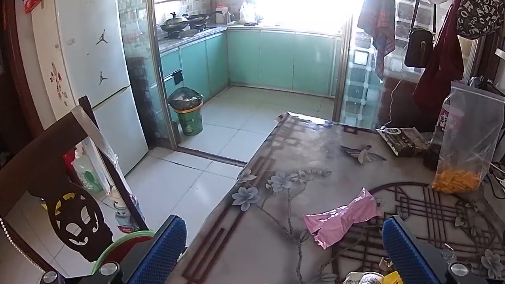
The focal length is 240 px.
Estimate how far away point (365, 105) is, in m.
1.229
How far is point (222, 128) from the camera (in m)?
2.140
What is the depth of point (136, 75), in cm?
157.9
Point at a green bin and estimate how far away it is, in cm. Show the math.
Pixel: (188, 112)
Opposite edges: (177, 116), (204, 102)
Size in pixels = sqrt((204 - 177)^2 + (116 - 102)^2) = 30 px
Real size: about 25.6 cm
Distance = focal length * real size / size in pixels = 240 * 25.6 / 30 = 204.8 cm
